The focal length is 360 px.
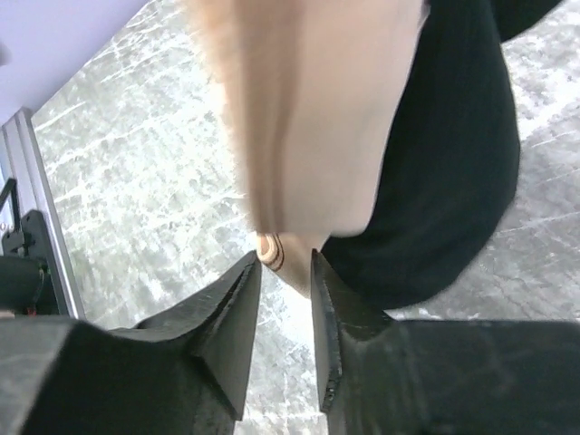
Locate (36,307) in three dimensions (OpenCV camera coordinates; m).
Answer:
(-0.305, 0.108, 0.412)

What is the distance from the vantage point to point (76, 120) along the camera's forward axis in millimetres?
497

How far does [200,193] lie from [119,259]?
125 mm

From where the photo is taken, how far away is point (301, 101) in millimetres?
107

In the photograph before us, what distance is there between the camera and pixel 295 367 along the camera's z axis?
0.295 meters

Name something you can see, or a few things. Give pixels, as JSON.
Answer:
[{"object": "black fabric", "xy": [453, 154]}]

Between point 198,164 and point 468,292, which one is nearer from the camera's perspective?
point 468,292

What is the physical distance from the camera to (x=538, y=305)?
243 mm

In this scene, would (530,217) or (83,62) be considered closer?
(530,217)

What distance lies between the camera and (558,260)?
9.63 inches

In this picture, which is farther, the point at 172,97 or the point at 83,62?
the point at 83,62

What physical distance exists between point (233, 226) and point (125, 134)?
0.214m

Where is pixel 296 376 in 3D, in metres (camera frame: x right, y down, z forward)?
(0.000, 0.133, 0.293)

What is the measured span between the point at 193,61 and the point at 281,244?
37.3 cm

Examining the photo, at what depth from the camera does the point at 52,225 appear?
45.4cm

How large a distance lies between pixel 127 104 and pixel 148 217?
0.169 metres

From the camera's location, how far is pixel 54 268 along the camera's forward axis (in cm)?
42.8

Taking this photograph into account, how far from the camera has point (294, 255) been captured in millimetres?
148
